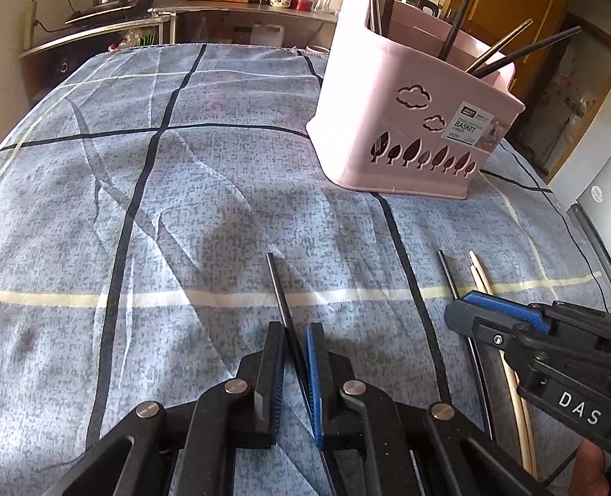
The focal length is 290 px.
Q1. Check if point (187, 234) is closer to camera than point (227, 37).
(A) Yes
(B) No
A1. A

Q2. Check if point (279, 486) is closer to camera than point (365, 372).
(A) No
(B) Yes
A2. B

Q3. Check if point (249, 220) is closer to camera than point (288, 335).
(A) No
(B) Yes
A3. A

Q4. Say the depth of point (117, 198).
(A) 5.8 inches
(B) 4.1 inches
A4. A

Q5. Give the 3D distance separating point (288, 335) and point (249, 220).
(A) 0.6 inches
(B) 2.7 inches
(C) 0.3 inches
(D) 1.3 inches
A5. B

